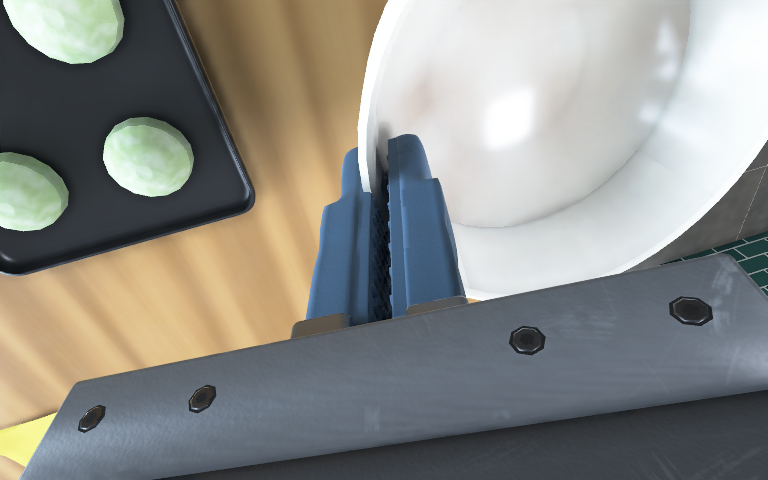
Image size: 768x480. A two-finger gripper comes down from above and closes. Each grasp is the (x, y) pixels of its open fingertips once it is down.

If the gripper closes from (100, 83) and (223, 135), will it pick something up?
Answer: No

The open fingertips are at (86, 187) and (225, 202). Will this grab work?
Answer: No

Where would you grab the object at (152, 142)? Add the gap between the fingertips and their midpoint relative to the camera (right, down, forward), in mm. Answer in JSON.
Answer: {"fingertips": [[87, 128], [207, 171]], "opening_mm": 70, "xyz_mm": [-146, -55, 281]}

